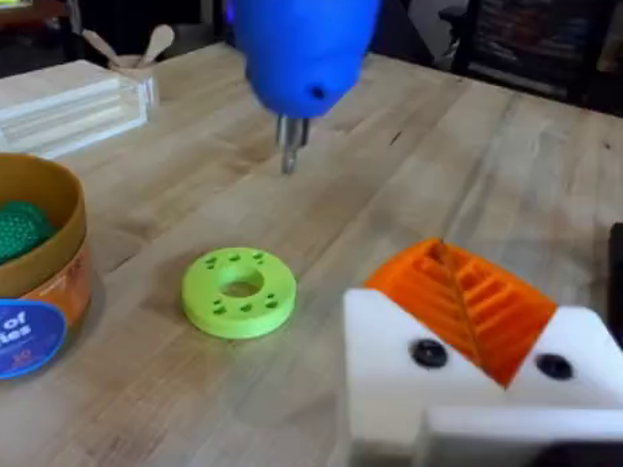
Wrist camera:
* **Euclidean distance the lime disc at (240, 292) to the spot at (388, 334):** 0.284 metres
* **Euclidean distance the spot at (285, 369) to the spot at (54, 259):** 0.165 metres
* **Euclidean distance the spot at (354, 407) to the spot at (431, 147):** 0.605 metres
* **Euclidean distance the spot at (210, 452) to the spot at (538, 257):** 0.361 metres
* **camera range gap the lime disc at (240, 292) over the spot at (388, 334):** 0.273 metres
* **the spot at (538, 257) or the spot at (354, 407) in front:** the spot at (354, 407)
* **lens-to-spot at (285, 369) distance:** 0.345 metres
